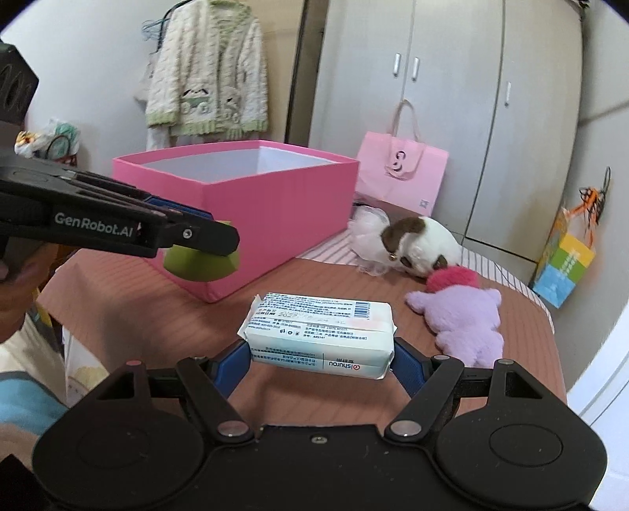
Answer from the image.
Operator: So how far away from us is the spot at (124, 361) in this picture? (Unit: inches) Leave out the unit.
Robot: 6.8
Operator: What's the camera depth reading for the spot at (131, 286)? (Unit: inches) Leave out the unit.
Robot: 9.7
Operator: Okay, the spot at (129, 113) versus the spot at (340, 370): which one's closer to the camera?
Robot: spot at (340, 370)
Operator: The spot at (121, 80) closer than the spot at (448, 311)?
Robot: No
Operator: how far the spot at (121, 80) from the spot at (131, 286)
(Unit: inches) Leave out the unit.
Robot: 61.3
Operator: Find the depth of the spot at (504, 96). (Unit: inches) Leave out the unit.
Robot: 29.0
